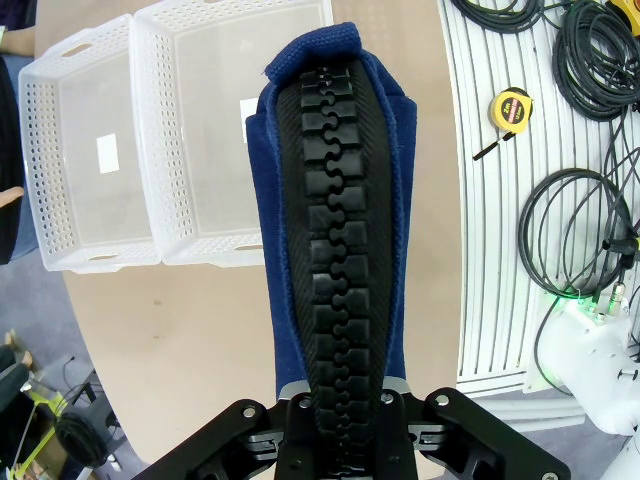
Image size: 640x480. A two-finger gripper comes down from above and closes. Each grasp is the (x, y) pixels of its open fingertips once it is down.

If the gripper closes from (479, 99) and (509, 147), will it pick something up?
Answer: Yes

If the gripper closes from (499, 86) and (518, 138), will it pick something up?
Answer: Yes

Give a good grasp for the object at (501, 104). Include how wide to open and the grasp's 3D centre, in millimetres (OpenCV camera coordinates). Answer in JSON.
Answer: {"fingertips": [[501, 84], [517, 140]], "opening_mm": 90, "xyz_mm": [293, -202, 477]}

